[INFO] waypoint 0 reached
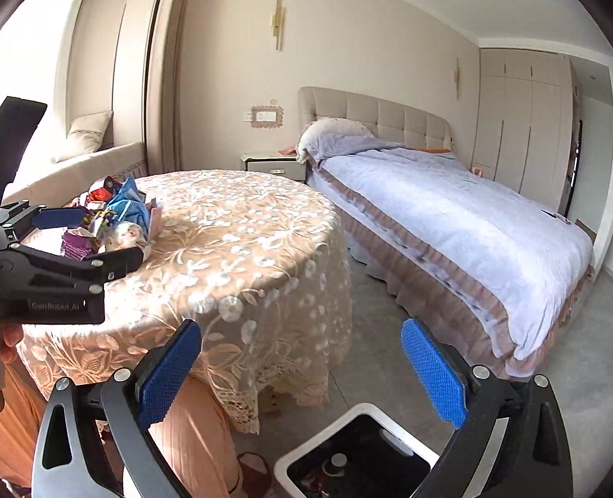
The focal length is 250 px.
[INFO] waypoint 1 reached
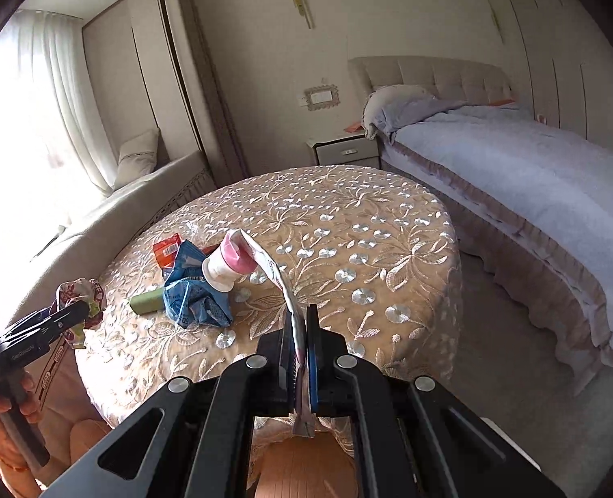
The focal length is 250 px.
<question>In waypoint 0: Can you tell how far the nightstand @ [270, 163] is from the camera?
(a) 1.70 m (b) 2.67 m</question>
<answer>(a)</answer>
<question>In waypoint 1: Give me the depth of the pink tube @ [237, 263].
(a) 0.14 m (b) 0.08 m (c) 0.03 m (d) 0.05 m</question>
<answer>(a)</answer>
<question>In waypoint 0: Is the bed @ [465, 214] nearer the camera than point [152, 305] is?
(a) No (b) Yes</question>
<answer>(a)</answer>
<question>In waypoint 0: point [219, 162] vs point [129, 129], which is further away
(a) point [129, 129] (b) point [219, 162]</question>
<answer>(b)</answer>
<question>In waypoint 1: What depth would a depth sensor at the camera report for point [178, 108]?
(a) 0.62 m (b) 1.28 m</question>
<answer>(b)</answer>
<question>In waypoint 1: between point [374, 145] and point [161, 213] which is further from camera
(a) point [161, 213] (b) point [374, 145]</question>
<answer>(b)</answer>
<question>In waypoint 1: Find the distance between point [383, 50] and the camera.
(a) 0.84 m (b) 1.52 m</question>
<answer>(b)</answer>
